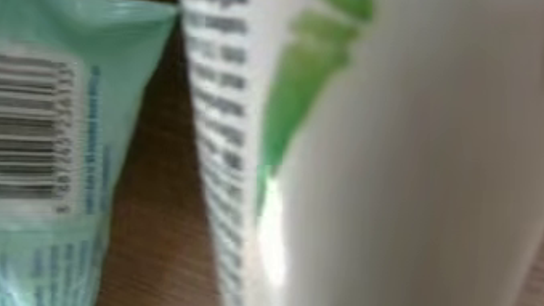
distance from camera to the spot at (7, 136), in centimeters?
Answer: 8.8 cm
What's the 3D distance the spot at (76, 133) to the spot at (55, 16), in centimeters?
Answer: 1.9 cm
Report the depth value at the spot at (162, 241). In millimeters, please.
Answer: 125 mm
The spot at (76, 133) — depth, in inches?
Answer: 3.6 in
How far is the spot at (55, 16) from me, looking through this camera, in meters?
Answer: 0.089 m
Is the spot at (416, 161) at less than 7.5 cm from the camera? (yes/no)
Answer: Yes
